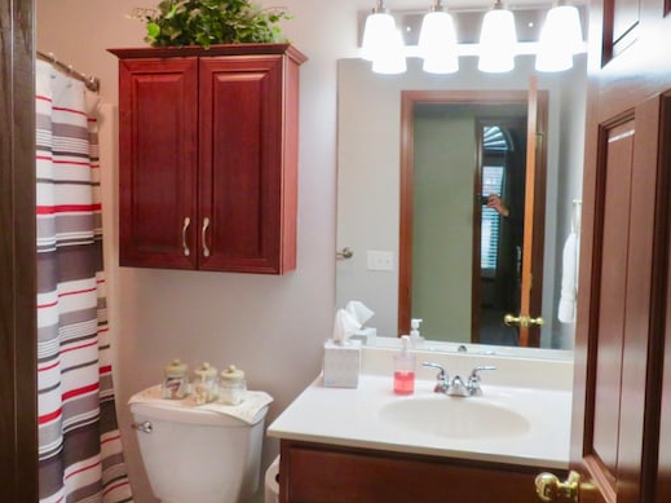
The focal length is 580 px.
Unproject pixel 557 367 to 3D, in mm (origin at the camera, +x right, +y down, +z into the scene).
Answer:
(723, 378, 1846)

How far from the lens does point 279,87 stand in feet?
5.99

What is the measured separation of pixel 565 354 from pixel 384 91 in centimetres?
107

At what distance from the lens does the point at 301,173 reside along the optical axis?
6.73ft

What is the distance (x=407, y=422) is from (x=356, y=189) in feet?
2.61

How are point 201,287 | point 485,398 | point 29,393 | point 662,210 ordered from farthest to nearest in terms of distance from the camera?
point 201,287 > point 485,398 > point 662,210 > point 29,393

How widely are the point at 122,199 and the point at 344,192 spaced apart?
29.8 inches

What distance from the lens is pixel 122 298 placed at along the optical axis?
2258mm

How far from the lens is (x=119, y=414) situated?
7.57ft

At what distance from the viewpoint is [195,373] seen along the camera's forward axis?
2.05 meters

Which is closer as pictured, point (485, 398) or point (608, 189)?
point (608, 189)

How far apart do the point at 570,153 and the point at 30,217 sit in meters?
1.68

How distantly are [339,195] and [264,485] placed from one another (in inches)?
43.2

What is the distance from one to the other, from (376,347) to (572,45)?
3.86 feet

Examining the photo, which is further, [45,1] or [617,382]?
[45,1]

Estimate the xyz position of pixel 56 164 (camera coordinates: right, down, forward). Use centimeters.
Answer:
(-91, -28, 192)

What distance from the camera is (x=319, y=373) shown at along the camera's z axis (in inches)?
82.5

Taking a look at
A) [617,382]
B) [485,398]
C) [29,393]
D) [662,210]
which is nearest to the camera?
[29,393]

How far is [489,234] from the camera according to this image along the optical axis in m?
1.90

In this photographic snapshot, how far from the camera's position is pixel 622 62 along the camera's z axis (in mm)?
824

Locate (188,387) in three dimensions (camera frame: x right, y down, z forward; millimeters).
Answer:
(-508, 469, 2038)

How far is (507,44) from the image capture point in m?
1.80

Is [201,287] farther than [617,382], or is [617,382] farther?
[201,287]
